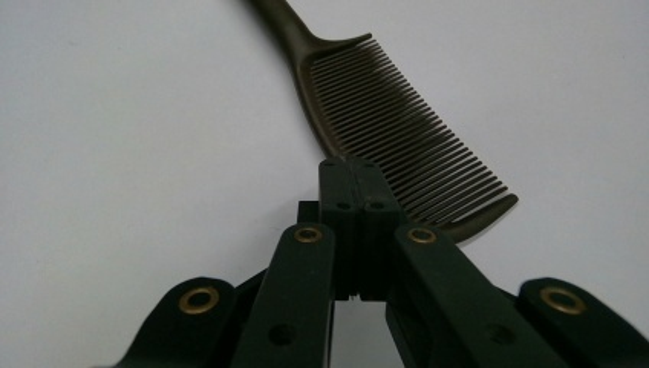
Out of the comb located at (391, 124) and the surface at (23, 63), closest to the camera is the comb located at (391, 124).
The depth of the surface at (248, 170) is 14.5 cm.
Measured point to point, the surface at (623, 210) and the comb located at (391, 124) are 9.3 cm apart.
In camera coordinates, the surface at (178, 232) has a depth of 13.3 cm.
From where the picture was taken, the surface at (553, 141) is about 14.0 cm away.
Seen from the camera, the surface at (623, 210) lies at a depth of 12.3 cm.
